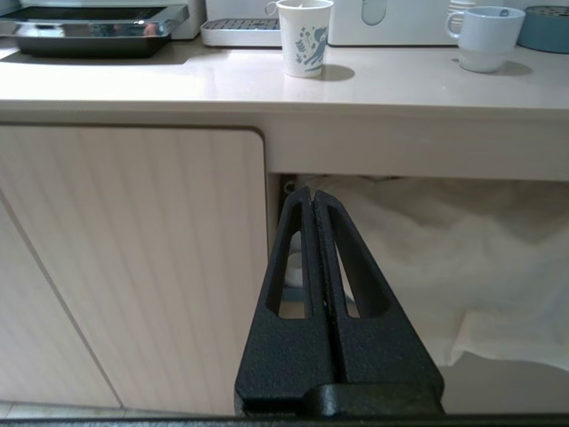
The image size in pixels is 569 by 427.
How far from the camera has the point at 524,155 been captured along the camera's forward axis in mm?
505

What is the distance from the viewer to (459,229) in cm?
74.5

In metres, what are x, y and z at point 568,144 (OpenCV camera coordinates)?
(0.360, -0.087, 0.492)

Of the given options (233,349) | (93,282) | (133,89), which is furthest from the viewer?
(233,349)

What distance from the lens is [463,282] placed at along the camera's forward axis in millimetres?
773

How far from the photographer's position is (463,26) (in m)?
0.540

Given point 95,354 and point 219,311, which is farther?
point 95,354

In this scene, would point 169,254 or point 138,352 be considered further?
point 138,352

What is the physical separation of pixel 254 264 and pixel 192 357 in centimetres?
33.3

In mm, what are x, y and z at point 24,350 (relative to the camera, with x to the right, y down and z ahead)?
(-592, 311, 863)

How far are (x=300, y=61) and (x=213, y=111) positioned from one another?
0.457 feet

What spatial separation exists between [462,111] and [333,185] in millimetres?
365

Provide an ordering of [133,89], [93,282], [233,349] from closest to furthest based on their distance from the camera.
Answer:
[133,89] → [93,282] → [233,349]

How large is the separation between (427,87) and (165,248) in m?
0.456

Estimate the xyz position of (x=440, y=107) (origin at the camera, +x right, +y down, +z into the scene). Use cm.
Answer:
(18.8, -12.7, 46.8)

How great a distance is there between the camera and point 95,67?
582 millimetres

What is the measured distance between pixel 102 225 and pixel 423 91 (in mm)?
508

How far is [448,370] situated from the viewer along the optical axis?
82.8 cm

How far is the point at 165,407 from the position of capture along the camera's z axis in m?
0.985

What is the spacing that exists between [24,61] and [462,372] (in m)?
1.015

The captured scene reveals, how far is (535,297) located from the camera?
754 millimetres

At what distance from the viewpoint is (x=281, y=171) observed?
1.780ft

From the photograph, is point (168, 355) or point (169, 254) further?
point (168, 355)
